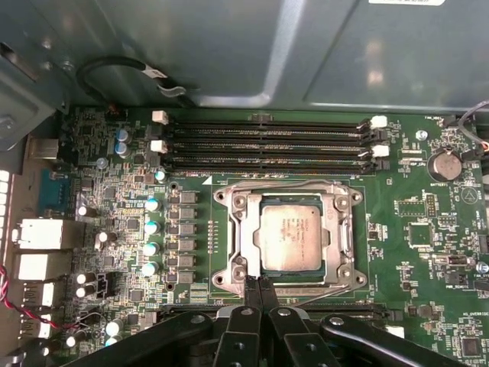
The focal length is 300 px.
What's the minimum gripper opening that fits around the cpu? Reply in plain English.
Answer:
It's about 1.7 inches across.
Depth of the round coin battery from the viewer? Reply in plain English.
Answer:
It's 8.4 inches away.
Can you estimate how far the green motherboard near (428, 230) is from the cpu near (290, 238)? Reply in plain English.
Answer:
approx 4.0 inches
Tell me the distance from the viewpoint to the cpu. Reply in plain English.
Answer:
Estimated at 7.9 inches.
How far back from the lens is the green motherboard? Reply in plain English.
Answer:
8.4 inches, roughly.
